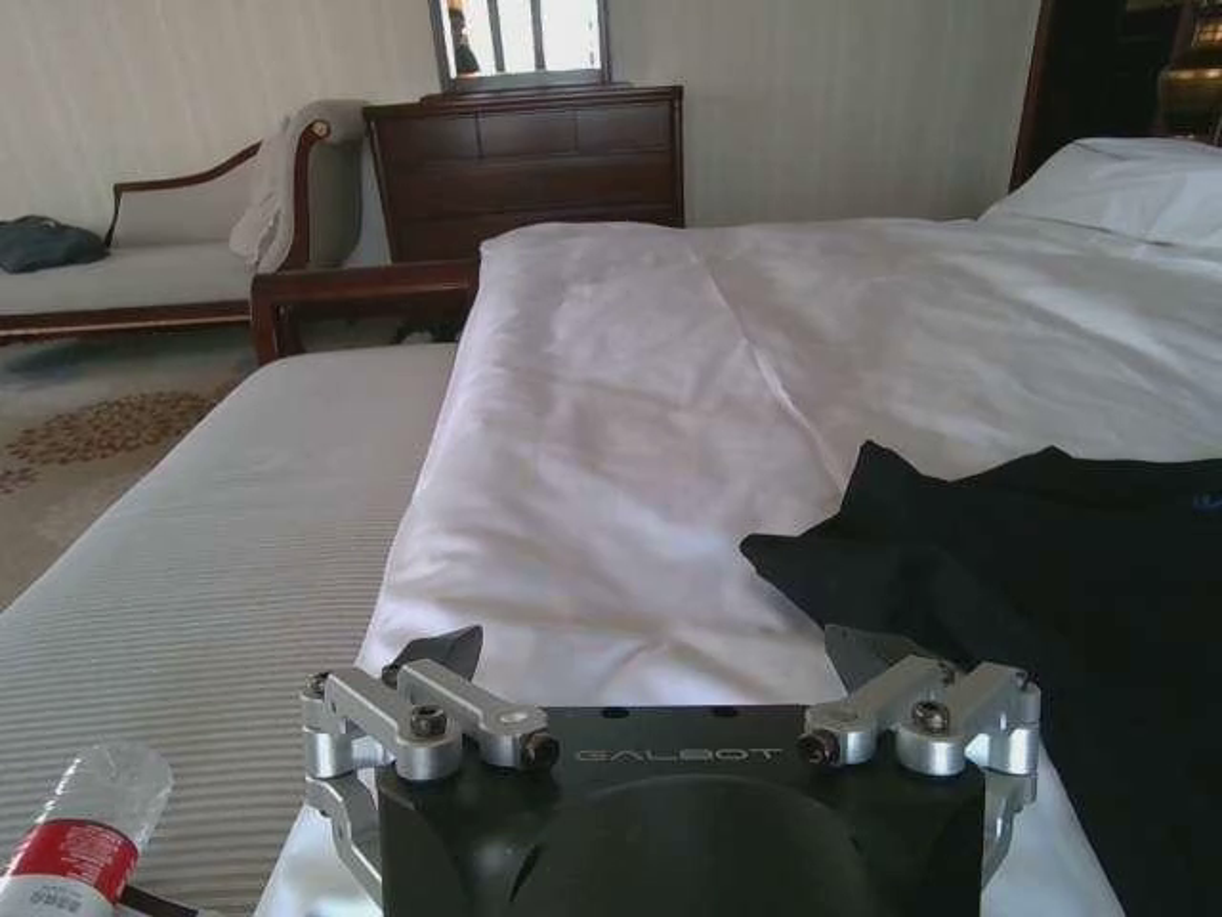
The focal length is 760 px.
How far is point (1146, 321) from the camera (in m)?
0.790
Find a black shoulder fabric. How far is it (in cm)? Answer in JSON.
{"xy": [1054, 564], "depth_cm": 43.4}
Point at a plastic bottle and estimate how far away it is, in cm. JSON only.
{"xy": [69, 870], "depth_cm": 42.0}
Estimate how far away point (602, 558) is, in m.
0.477
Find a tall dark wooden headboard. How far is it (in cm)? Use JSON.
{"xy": [472, 167], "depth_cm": 278.9}
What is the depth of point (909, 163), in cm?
335.1
